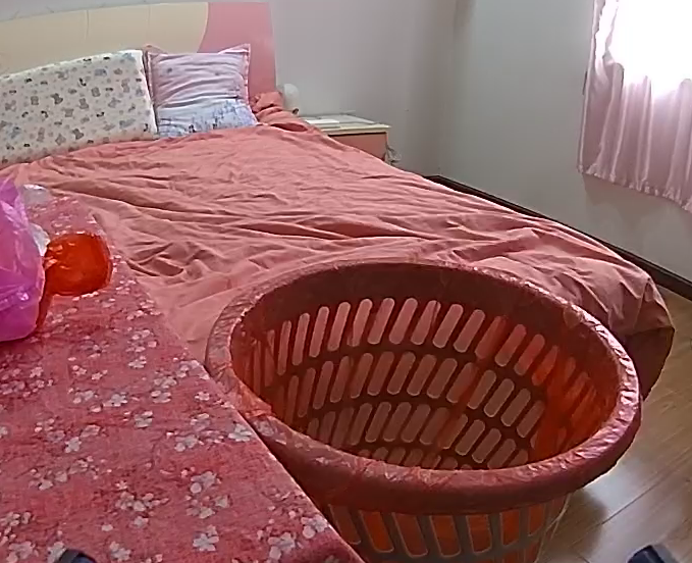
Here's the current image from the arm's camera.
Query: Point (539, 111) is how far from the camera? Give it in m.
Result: 2.92 m
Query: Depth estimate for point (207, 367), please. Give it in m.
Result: 0.36 m
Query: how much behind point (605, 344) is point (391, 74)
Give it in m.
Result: 2.83 m
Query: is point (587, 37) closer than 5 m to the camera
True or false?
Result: True
